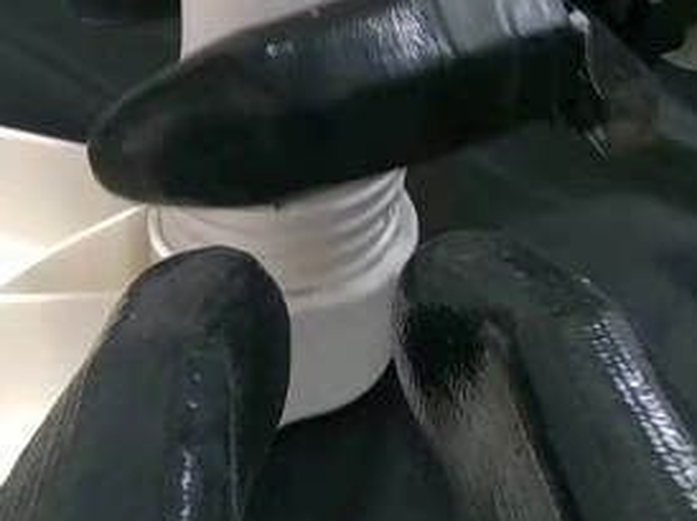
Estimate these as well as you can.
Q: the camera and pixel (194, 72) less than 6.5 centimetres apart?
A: No.
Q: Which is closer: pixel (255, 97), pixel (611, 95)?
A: Pixel (255, 97).
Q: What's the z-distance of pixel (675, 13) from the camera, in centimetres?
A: 16.8 centimetres.
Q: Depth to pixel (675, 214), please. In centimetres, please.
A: 26.1 centimetres.
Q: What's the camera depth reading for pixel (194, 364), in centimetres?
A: 7.4 centimetres.
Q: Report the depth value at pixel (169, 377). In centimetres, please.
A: 7.1 centimetres.
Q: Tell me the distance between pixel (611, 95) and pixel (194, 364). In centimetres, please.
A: 10.1 centimetres.
